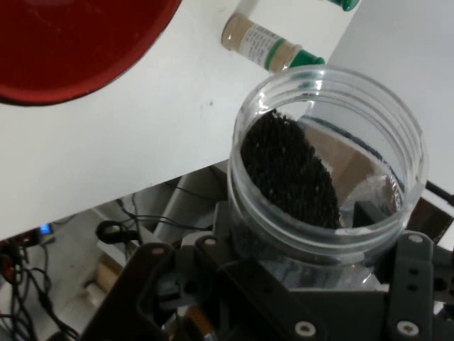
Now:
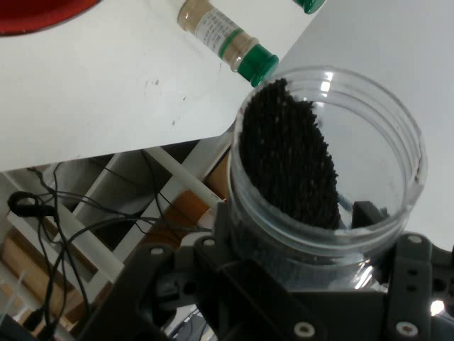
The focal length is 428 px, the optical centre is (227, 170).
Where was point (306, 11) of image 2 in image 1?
[345, 9]
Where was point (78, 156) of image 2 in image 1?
[150, 184]
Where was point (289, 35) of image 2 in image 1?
[335, 29]
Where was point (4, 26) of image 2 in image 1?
[70, 91]
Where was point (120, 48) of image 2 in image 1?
[172, 80]
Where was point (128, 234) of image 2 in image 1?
hidden
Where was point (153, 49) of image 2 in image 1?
[203, 74]
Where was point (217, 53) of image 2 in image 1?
[263, 66]
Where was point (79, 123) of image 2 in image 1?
[147, 155]
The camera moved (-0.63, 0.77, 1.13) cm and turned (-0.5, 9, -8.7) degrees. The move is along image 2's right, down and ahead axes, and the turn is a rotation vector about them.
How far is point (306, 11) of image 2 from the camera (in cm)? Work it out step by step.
Match in image 1: (345, 9)
Lens distortion: small
Corrected for the turn = (345, 9) rotated by (0.5, -9, 8.7) degrees = (298, 24)
Disparity in y = 24 − 11 = 13 px
Pixels from centre = 24 − 170 = -146 px
Depth = (focal length × move down − pixels from centre × move ahead) / disparity = (428 × 0.77 − (-146) × 1.13) / 13 = (329.56 − (-164.98)) / 13 = 494.54 / 13 = 38.0 cm
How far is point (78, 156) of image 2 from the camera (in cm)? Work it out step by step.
Match in image 1: (150, 184)
Lens distortion: small
Corrected for the turn = (150, 184) rotated by (0.5, -9, 8.7) degrees = (77, 163)
Disparity in y = 163 − 156 = 7 px, too small to triangulate
Depth ≈ 44.9 cm
